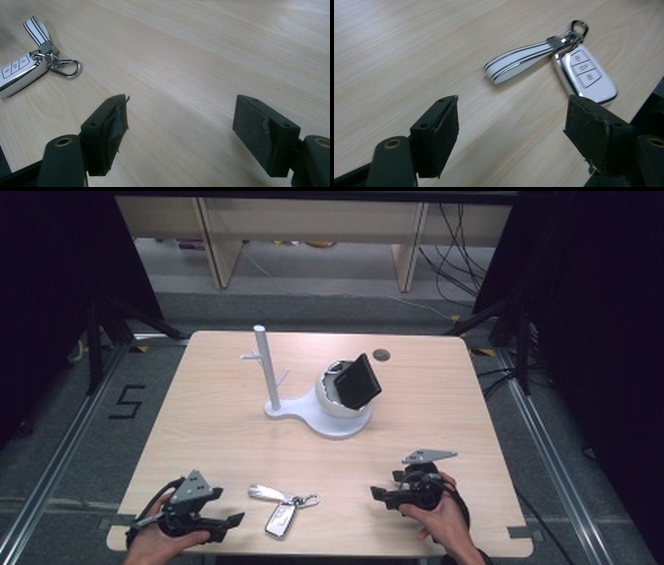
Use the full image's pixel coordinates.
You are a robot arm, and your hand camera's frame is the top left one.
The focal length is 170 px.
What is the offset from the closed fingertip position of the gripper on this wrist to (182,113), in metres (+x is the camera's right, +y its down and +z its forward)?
(0.005, 0.010, 0.021)

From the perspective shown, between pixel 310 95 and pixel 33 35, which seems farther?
pixel 33 35

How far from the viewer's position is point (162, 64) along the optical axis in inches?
6.27

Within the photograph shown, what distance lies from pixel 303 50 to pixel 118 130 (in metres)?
0.15

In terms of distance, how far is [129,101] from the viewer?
152mm

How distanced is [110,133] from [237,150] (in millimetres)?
85

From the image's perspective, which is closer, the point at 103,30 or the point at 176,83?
the point at 176,83

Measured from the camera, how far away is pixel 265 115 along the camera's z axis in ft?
0.23

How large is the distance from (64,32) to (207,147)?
23.1 centimetres

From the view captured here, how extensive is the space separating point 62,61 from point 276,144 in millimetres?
212

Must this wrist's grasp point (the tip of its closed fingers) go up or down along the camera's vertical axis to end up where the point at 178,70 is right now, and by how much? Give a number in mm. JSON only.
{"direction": "up", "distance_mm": 27}

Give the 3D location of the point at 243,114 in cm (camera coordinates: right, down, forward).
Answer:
(4.0, 1.1, 8.5)

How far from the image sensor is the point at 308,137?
0.06m

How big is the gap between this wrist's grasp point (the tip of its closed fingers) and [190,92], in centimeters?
3.1

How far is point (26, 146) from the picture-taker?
0.531ft

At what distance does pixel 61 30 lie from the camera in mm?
232

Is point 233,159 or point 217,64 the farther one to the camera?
point 217,64

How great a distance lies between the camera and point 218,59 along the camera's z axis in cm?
14.5

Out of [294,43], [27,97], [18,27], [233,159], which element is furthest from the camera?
[18,27]

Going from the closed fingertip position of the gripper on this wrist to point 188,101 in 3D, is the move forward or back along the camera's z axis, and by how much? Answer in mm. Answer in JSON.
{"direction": "forward", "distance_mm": 24}

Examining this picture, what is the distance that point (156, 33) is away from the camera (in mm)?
179

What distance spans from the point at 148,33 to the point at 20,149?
17.1 centimetres

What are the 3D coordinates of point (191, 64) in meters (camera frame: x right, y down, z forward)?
(0.024, -0.025, 0.150)

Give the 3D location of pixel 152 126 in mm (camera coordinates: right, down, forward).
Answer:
(-9, 26, 136)

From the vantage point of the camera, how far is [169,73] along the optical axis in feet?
0.50

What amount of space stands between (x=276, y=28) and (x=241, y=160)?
11.4cm

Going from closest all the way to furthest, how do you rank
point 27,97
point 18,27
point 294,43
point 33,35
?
point 294,43
point 27,97
point 33,35
point 18,27
